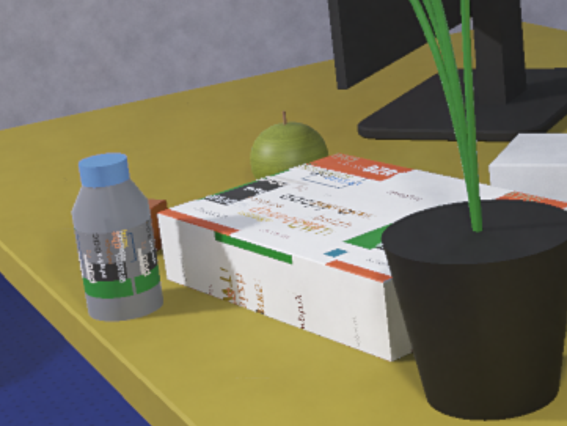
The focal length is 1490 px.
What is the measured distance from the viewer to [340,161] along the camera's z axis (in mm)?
1047

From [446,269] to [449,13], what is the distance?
1.891 feet

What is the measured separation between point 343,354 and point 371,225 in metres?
0.10

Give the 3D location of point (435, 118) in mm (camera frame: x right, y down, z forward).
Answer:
(131, -81, 1278)

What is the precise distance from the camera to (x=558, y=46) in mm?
1542

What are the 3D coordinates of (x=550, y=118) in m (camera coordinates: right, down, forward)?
(0.223, -0.079, 1.237)

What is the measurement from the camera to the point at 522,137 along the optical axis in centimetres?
101.6

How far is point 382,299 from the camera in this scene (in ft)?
2.66

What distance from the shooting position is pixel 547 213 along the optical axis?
2.483ft

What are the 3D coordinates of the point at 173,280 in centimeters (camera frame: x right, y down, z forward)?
(-7.3, 4.5, 98.9)

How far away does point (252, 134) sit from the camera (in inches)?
52.83

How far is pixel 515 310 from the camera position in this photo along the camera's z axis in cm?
71.2

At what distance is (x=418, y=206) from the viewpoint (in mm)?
926

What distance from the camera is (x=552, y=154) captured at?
96.8 cm
